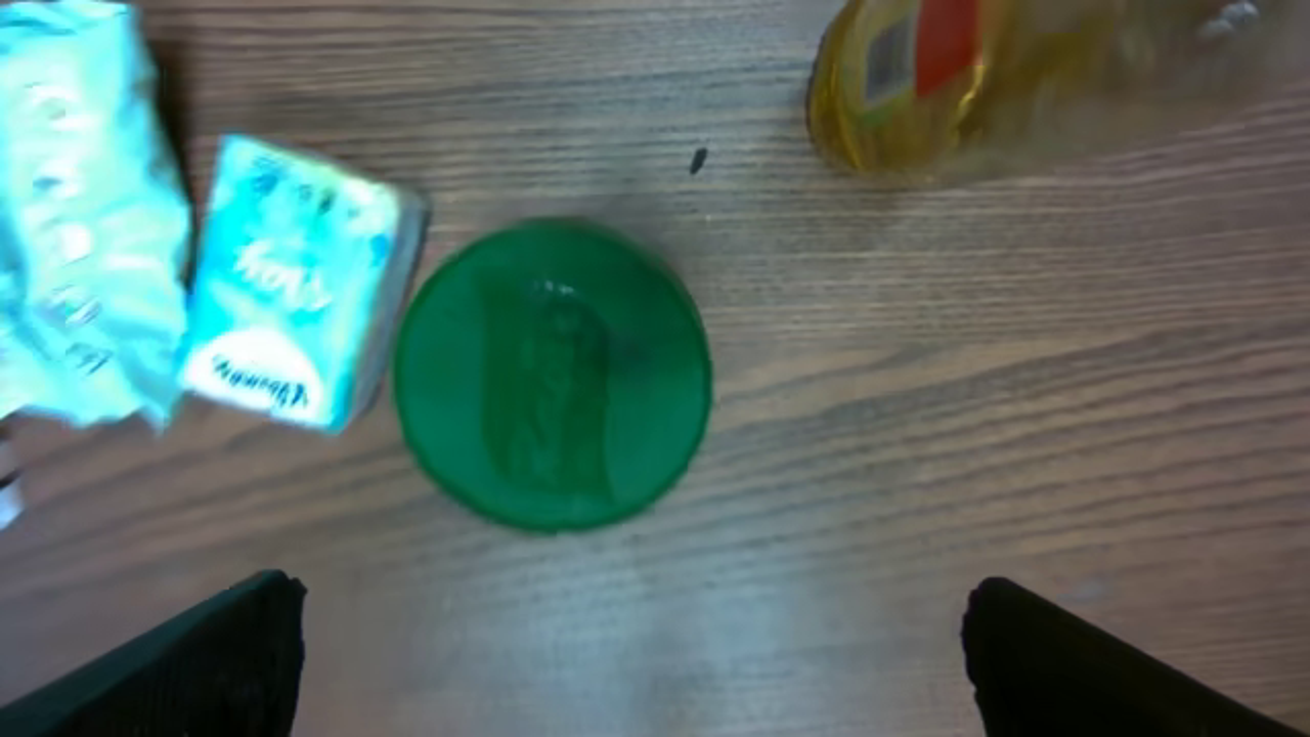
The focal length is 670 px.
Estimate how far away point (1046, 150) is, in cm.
11.7
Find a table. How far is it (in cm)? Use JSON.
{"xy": [983, 451], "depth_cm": 22.8}
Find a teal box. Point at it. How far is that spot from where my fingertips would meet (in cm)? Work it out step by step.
Where the fingertips would meet: at (647, 609), depth ≈ 9.5 cm
Teal box: at (287, 281), depth ≈ 18.4 cm
Forward = object depth − fingertip depth = 18.4 − 9.5 = 8.9 cm
Right of the fingertips ≈ -10.0 cm
Down from the fingertips ≈ -5.8 cm
Distance = √(forward² + right² + down²) = √(8.9² + (-10.0)² + (-5.8)²) = 14.6 cm
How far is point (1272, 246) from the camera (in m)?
0.215
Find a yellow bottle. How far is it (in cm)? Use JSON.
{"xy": [899, 82], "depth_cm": 13.9}
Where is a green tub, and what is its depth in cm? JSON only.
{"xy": [553, 377], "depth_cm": 13.2}
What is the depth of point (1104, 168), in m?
0.209
